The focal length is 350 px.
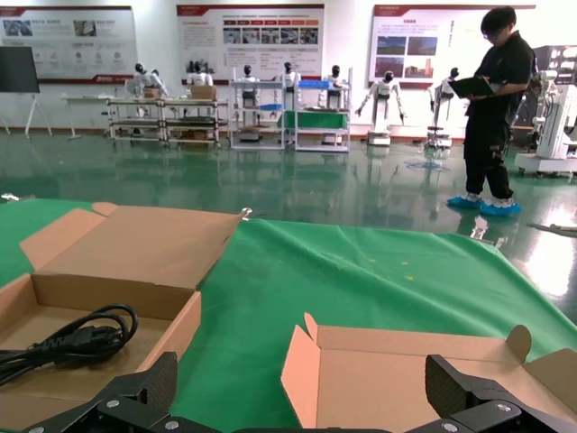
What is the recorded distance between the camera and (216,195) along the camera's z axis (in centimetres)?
316.1

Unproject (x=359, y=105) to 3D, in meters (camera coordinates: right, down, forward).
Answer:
(1.031, -1.699, 5.285)

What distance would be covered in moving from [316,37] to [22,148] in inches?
174.45

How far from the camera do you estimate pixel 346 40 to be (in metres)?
5.09

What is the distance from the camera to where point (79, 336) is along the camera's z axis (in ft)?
1.22

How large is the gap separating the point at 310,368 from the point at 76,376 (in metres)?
0.25

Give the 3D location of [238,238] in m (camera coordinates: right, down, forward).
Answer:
(-0.103, 0.040, 0.706)

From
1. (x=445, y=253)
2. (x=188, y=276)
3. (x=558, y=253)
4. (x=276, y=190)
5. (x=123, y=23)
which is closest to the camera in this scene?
(x=188, y=276)

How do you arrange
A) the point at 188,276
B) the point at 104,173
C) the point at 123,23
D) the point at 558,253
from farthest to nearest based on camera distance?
the point at 123,23 → the point at 104,173 → the point at 558,253 → the point at 188,276

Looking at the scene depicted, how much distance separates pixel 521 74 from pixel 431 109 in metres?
2.93

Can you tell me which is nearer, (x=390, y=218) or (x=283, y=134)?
(x=390, y=218)

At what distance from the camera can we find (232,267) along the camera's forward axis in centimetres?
60.5

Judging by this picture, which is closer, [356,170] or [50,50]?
[356,170]

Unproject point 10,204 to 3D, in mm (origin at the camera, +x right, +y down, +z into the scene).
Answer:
(-704, -36, 878)

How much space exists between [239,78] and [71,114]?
2.93 m

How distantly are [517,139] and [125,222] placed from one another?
17.599 feet

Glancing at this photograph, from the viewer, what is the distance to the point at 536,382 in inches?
14.75

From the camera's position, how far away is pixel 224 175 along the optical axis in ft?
12.33

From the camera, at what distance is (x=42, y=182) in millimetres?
3384

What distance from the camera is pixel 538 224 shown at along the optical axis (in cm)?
271.7

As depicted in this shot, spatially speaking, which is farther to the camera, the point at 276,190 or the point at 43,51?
the point at 43,51

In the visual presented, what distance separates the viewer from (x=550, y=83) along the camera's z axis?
4233mm

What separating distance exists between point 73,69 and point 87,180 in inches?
122.26
